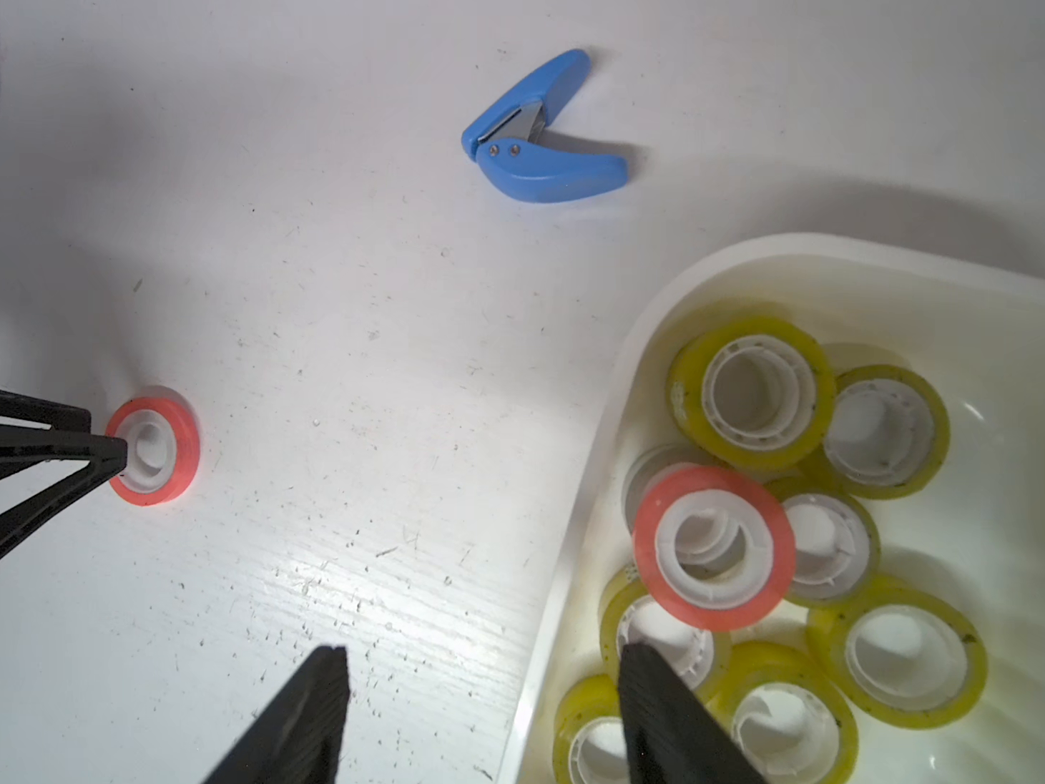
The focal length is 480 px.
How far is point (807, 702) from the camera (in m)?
0.179
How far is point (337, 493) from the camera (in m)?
0.230
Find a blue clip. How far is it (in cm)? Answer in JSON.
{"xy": [536, 174], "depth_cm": 19.4}
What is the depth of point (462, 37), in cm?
22.7
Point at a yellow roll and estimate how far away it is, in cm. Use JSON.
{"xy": [894, 644], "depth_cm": 18.5}
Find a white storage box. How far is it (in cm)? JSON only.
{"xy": [1028, 537], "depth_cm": 17.8}
